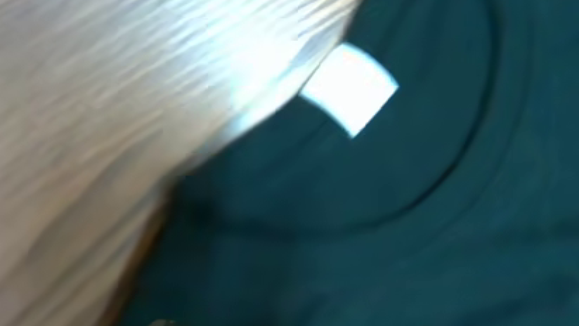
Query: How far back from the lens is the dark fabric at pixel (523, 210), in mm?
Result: approx. 237 millimeters
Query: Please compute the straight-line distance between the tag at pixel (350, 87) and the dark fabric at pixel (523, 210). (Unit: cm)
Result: approx. 11 centimeters
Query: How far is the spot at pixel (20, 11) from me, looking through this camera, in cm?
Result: approx. 18 centimeters
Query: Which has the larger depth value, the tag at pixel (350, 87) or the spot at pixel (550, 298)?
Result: the spot at pixel (550, 298)
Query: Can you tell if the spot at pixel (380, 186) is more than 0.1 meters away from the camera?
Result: yes
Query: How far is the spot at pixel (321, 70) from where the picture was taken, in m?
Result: approx. 0.21 meters
